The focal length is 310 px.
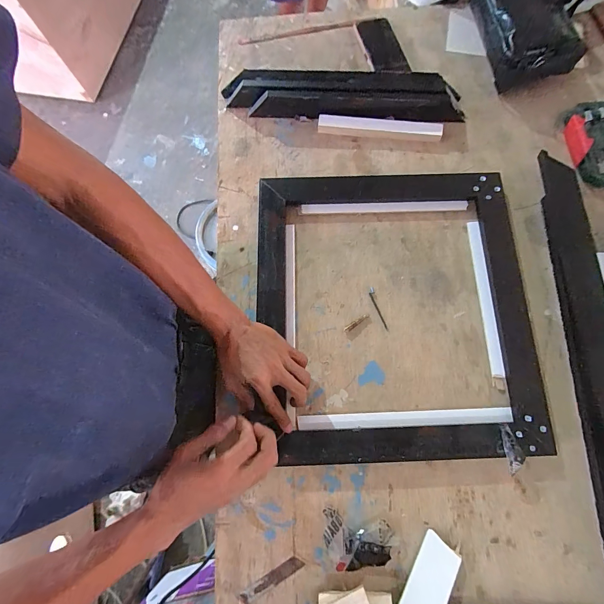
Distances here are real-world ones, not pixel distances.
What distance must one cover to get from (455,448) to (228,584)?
1.162 feet

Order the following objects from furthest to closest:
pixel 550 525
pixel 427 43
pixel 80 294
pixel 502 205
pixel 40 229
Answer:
pixel 427 43, pixel 502 205, pixel 550 525, pixel 80 294, pixel 40 229

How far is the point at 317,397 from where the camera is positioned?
0.466 meters

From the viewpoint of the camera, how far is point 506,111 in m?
0.559

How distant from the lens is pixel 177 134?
63.37 inches

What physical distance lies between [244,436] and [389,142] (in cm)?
54.0

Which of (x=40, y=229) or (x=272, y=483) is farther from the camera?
(x=272, y=483)

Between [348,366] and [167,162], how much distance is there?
1.574 meters

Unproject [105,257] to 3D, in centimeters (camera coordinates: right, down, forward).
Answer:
(-17.9, -4.0, 30.0)

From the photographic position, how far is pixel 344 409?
0.458 meters

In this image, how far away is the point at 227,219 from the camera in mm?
559

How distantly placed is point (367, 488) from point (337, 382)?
0.491 feet

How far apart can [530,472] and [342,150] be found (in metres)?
0.594

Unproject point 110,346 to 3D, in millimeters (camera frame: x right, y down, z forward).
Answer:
(-171, 40, 290)

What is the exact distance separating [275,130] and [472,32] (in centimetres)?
41.2

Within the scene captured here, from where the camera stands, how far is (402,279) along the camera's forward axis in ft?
1.649

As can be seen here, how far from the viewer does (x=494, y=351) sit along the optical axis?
45.9cm

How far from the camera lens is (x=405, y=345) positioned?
47.6cm

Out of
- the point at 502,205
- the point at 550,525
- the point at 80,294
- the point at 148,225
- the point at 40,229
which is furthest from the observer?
the point at 502,205

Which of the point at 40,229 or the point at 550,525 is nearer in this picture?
the point at 40,229

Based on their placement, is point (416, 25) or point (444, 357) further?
point (416, 25)

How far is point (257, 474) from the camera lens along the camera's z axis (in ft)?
1.158

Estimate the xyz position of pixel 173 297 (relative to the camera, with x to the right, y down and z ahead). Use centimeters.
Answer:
(-15.6, -0.5, 39.4)
